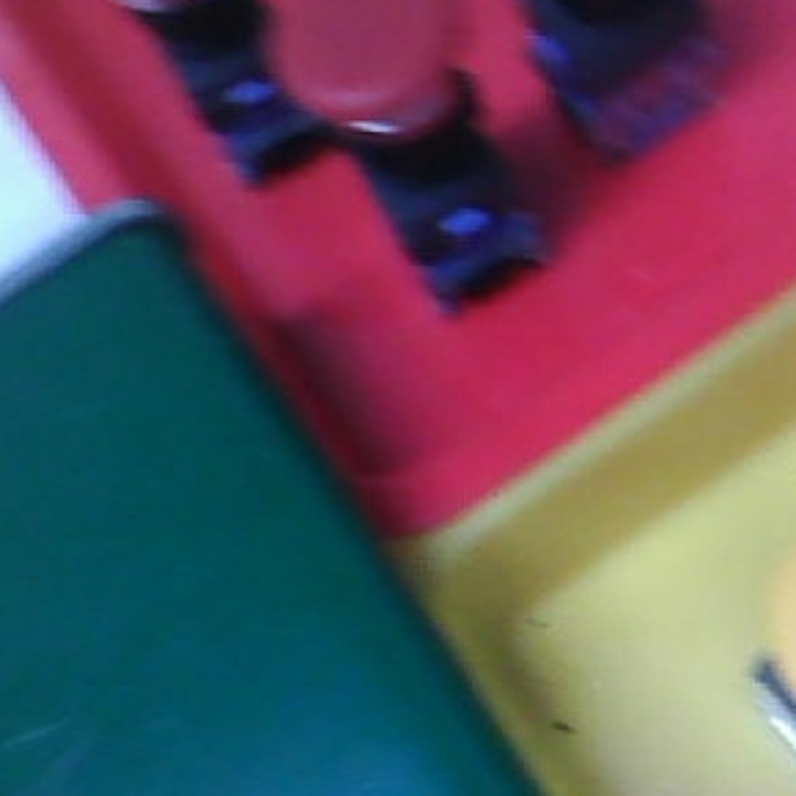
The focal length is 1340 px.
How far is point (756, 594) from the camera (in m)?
0.291
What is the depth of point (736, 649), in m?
0.287
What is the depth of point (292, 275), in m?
0.336
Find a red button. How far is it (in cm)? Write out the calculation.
Position in the image: (366, 28)
Edge pixels: (275, 42), (454, 42)
Size in the image = 454 - 275 = 179 px
Actual size ≈ 3.5 cm
Depth = focal length · actual size / size in the image = 1340 · 3.5 / 179 = 26.2 cm
